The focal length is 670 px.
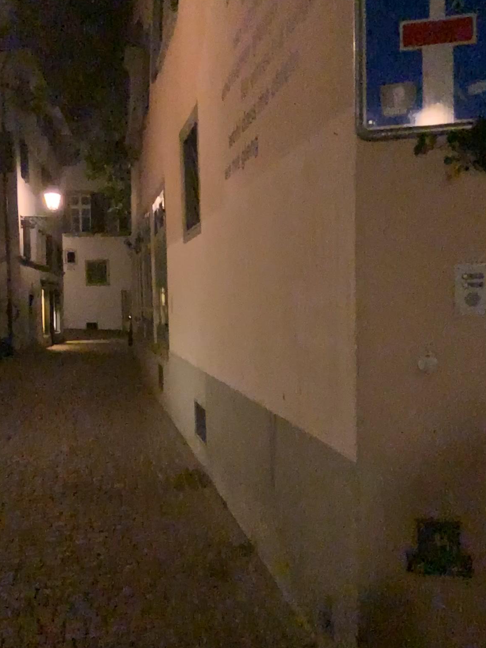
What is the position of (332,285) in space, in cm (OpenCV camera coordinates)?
(39, -17, 296)

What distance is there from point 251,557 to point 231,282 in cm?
171

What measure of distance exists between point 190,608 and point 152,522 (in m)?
1.27

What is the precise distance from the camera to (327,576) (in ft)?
10.2

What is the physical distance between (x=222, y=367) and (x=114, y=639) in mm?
2078

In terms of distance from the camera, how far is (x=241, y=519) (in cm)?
434

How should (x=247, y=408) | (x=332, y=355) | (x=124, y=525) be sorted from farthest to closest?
(x=124, y=525), (x=247, y=408), (x=332, y=355)

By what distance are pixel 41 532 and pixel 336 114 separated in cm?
336

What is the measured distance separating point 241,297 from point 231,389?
673 millimetres

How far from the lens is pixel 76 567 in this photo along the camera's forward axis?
393 cm

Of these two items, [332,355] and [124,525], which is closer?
[332,355]

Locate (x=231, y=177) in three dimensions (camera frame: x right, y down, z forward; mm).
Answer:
(-72, -933, 4309)

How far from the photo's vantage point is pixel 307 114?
120 inches

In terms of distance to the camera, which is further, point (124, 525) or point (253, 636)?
point (124, 525)

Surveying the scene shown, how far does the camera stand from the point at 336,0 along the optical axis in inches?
111

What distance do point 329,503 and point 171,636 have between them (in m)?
0.94

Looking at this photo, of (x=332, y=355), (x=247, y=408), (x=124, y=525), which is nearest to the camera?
(x=332, y=355)

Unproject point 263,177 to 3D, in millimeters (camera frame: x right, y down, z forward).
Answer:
(107, -767, 3546)

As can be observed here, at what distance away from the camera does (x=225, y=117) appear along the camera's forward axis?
438 cm

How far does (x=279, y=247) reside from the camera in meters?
3.37

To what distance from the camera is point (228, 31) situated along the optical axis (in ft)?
14.1

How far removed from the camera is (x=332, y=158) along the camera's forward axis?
9.60 feet
